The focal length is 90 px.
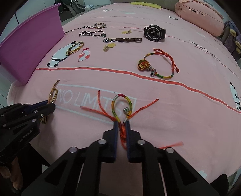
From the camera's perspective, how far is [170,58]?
0.481 feet

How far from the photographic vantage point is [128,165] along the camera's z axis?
0.095m

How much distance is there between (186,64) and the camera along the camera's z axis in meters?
0.161

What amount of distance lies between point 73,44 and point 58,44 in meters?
0.114

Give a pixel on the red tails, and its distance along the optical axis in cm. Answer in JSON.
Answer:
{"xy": [145, 107], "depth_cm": 12.4}

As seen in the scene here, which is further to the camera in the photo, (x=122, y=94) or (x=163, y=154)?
(x=122, y=94)

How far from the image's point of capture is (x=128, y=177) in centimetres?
8.8

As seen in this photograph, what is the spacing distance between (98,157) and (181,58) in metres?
0.244

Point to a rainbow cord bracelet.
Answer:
(121, 104)

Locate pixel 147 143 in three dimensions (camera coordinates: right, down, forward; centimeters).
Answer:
(2.4, 3.7, 7.6)

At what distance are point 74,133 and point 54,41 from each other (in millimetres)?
380

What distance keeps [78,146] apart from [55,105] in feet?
0.278

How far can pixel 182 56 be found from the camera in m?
0.175

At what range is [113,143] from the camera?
8.0cm

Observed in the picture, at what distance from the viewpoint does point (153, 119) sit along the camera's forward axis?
11.6 centimetres

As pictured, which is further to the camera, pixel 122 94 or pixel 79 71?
pixel 79 71

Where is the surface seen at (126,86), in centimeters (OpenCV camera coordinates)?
(0.8, -2.4, 13.8)

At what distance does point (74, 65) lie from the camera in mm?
170

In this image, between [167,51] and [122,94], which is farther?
[167,51]
